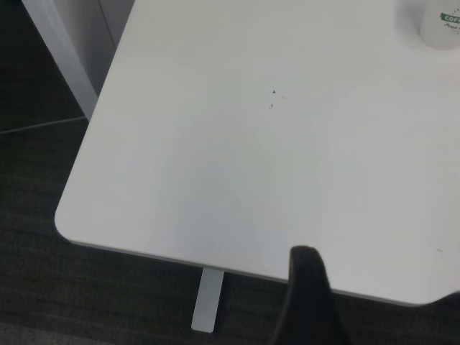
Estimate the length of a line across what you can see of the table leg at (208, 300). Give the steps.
True span ~ 7.2 cm
Edge pixels: (196, 298), (218, 302)
Apparent span = sqrt((218 - 196)**2 + (302 - 298)**2) = 22 px
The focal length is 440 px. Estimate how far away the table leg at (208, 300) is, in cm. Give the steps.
Distance = focal length * true span / apparent span = 440 * 7.2 / 22 = 144.0 cm
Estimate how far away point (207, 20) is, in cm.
61.5
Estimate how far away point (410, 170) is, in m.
0.516
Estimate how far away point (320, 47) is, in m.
0.592
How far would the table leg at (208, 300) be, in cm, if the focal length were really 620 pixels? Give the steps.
Distance = focal length * true span / apparent span = 620 * 7.2 / 22 = 202.9 cm
